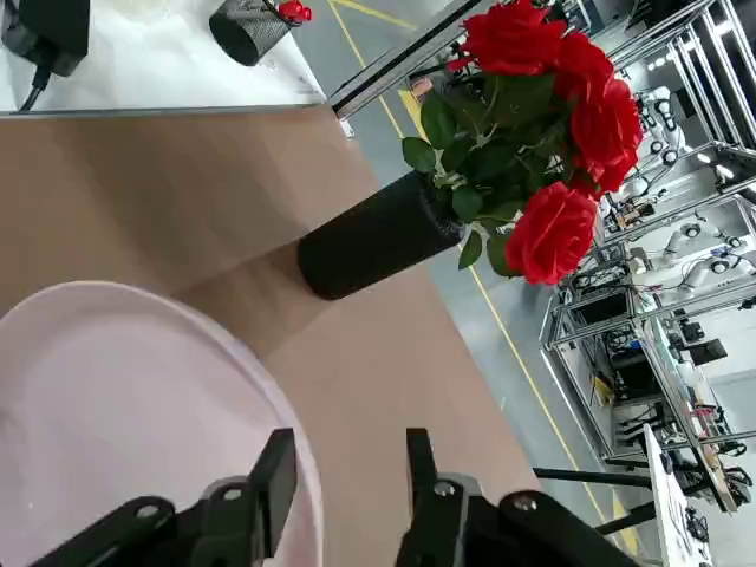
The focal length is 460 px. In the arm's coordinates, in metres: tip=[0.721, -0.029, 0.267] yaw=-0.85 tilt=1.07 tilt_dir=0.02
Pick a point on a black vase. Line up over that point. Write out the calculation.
Black vase: at (399, 227)
Going straight down, the gripper lands at: (60, 522)
Offset right in the picture ≈ 0.177 m
Offset up in the picture ≈ 0.291 m
Picture right, in the arm's axes = (cos(yaw), sin(yaw)) = (cos(-0.85), sin(-0.85)) = (0.660, -0.751)
Picture up, in the arm's axes = (-sin(yaw), cos(yaw)) = (0.751, 0.660)
Move = offset right × picture right + offset up × picture up = 0.177 × (0.660, -0.751) + 0.291 × (0.751, 0.660) = (0.335, 0.059) m
New position = tip + move = (0.721, -0.029) + (0.335, 0.059) = (1.056, 0.030) m
Distance to move = √(0.335² + 0.059²) = 0.340 m
Lined up to begin with (within 0.02 m)? 0.340 ≥ 0.02, so no
